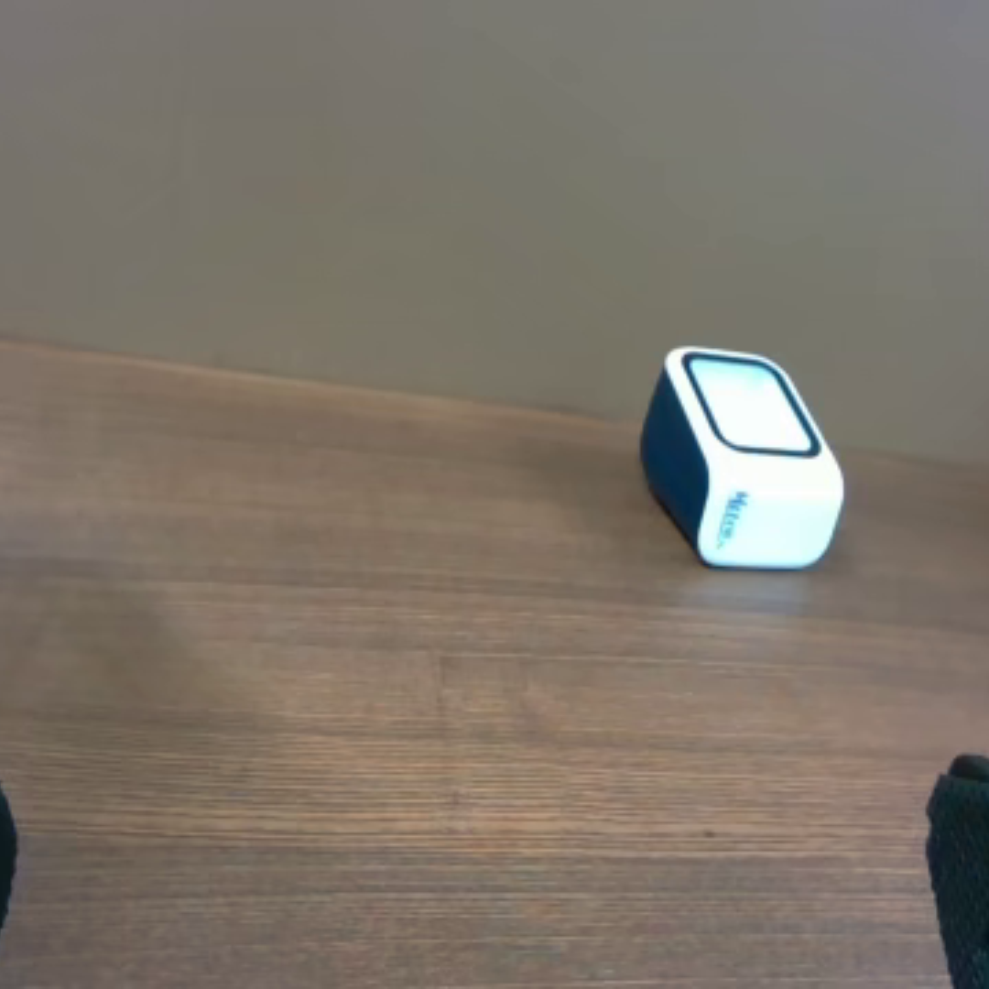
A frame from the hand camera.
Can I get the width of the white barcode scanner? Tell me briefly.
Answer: The white barcode scanner measures 11.3 centimetres across.
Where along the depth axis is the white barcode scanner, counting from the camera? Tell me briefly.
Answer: From the viewpoint of this photo, the white barcode scanner is 49.4 centimetres away.
